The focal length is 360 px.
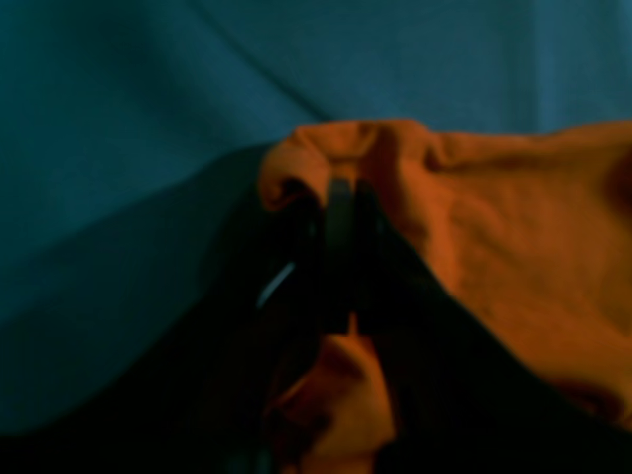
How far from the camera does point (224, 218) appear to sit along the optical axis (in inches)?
4.38

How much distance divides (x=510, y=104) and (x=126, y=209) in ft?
0.466

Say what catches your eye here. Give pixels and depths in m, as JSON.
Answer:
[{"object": "t-shirt", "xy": [565, 250], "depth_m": 0.150}]

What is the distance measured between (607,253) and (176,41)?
194 millimetres

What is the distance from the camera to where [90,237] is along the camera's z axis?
0.333ft

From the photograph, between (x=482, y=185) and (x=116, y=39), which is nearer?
(x=116, y=39)

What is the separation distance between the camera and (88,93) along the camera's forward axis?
99 millimetres

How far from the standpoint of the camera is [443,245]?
129mm

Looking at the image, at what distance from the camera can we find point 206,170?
0.109 m

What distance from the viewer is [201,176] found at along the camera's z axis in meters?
0.108

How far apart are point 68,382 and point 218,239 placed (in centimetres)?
5.7

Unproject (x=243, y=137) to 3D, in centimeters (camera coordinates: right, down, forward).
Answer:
(-2.2, -3.0, 11.1)

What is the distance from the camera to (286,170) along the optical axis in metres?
0.100

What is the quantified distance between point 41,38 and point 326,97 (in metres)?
0.077

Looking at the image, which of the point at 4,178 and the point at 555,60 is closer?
the point at 4,178

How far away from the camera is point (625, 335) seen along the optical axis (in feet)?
0.526

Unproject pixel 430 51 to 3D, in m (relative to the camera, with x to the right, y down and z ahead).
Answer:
(0.041, -0.066, 0.126)
